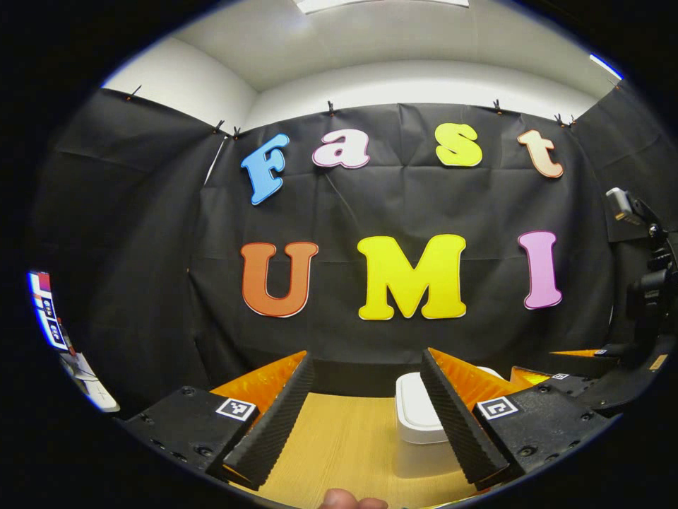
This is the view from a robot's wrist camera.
> depth check: the spot at (x=374, y=430) vs the spot at (x=481, y=287), which is farther
a. the spot at (x=374, y=430) b. the spot at (x=481, y=287)
b. the spot at (x=481, y=287)
> Checking: how far is the spot at (x=441, y=194) from my camera right now?
a. 24.5 inches b. 12.4 inches
a. 24.5 inches
> Less than 15 inches from the camera: is that where the spot at (x=393, y=158) is?
a. Yes b. No
b. No
> 40 inches — is the spot at (x=554, y=286) closer than that to the camera?
a. Yes b. No
a. Yes
> Say whether the spot at (x=429, y=261) is located less than 10 inches from the camera that shot this.
a. No b. Yes
a. No
> Checking: how far is the spot at (x=364, y=315) from my camera right now?
a. 42.8 inches b. 24.9 inches
b. 24.9 inches
